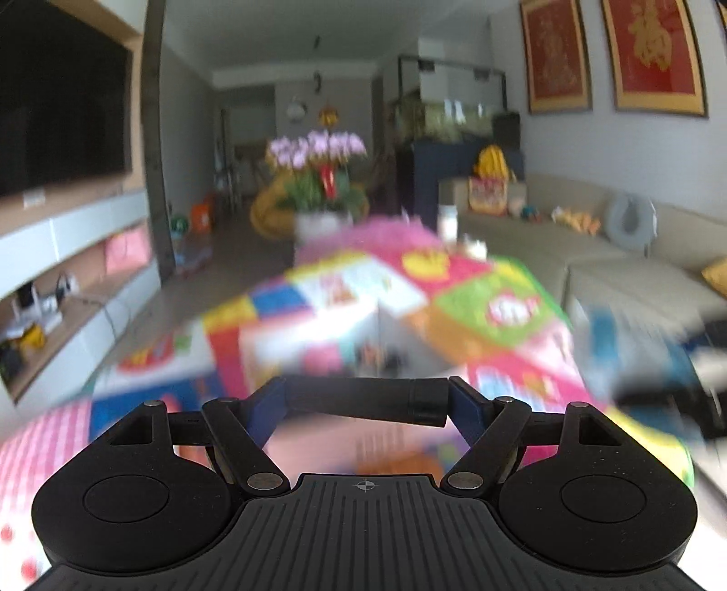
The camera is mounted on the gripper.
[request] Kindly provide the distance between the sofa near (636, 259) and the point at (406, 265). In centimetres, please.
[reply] 121.9 centimetres
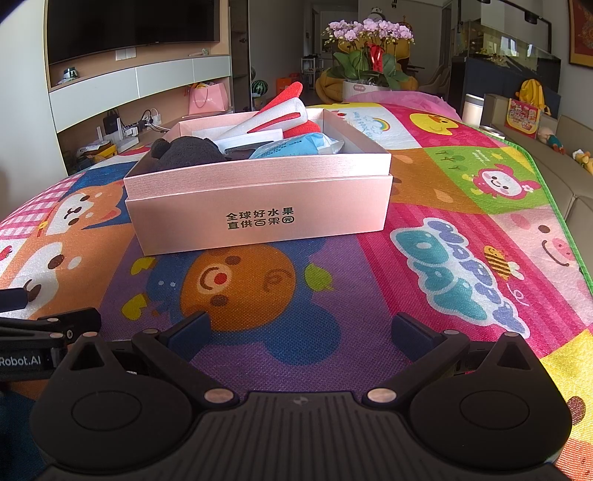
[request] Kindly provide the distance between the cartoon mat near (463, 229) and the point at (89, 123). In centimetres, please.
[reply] 173.9 centimetres
